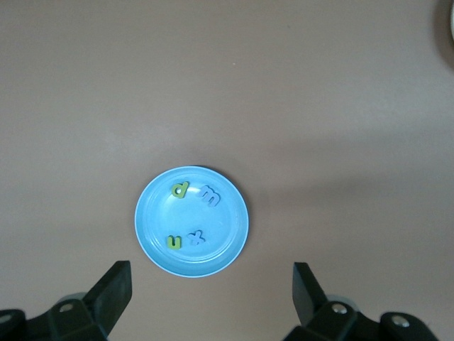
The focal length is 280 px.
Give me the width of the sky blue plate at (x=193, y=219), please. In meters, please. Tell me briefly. Roughly 0.199 meters.
